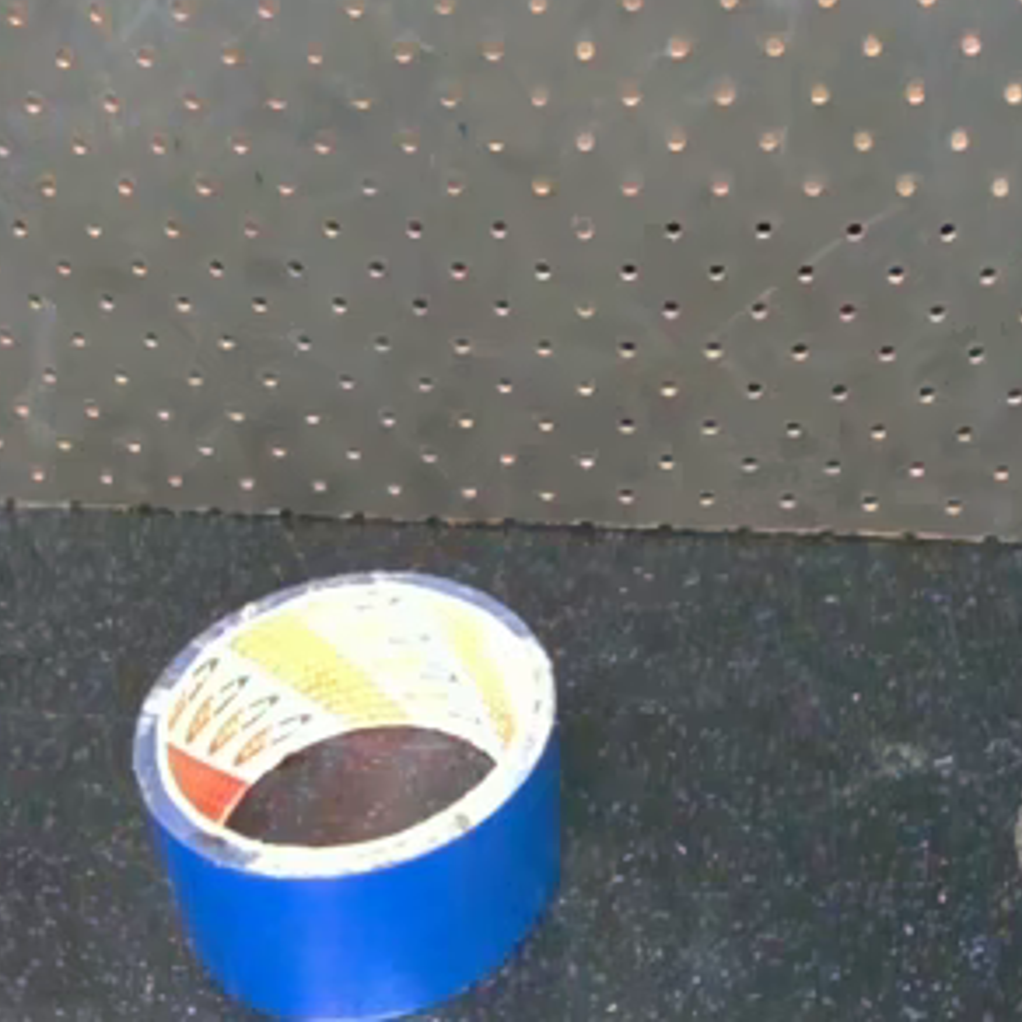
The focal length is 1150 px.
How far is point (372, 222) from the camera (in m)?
0.350
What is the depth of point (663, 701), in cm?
31.6
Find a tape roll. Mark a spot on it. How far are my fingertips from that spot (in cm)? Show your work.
Where the fingertips would meet: at (501, 755), depth ≈ 9.9 cm
Tape roll: at (344, 757), depth ≈ 30.1 cm
Ahead = object depth - fingertip depth = 30.1 - 9.9 = 20.2 cm
Right of the fingertips ≈ -4.1 cm
Down from the fingertips ≈ 6.3 cm
Distance = √(ahead² + right² + down²) = √(20.2² + (-4.1)² + 6.3²) = 21.6 cm
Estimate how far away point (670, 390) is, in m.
0.359
